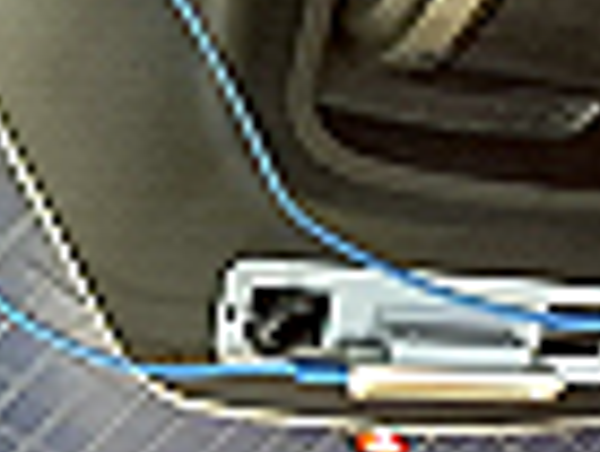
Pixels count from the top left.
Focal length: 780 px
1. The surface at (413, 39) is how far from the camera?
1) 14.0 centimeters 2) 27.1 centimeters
2)
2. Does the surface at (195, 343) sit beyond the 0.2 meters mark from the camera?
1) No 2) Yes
2)
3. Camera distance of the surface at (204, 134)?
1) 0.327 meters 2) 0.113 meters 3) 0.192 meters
1)
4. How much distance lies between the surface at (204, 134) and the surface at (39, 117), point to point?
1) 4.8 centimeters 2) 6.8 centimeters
2)
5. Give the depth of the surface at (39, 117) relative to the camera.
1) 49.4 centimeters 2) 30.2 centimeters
2)
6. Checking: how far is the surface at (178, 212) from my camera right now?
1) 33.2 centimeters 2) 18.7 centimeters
1)
